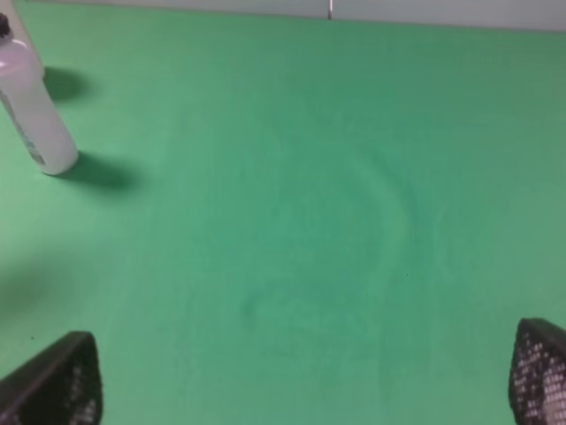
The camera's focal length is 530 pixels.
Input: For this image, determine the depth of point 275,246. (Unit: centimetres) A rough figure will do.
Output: 45 cm
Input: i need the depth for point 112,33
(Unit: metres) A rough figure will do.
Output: 0.68 m
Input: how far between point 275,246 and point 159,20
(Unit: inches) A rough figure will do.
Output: 16 in
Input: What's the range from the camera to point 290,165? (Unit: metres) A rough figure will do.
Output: 0.51 m
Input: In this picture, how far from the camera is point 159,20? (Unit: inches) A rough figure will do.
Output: 27 in
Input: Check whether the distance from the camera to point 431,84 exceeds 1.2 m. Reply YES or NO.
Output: NO
